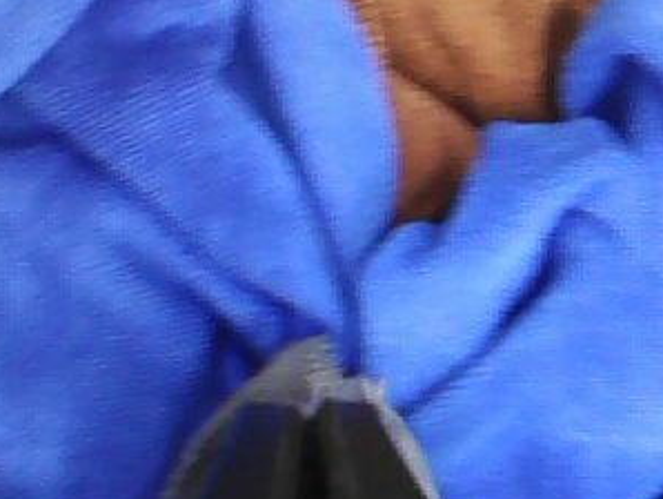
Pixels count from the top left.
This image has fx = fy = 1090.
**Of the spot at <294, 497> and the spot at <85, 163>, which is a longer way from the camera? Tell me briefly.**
I think the spot at <85, 163>.

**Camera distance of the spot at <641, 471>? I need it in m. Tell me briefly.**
About 0.232m from the camera.

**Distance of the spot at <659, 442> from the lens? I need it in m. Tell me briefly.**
I'd estimate 0.227m.

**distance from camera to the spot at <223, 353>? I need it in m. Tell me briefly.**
I'd estimate 0.227m.

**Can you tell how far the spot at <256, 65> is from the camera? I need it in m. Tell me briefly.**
Looks like 0.228m.

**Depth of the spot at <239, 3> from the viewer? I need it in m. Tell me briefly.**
It's about 0.225m away.

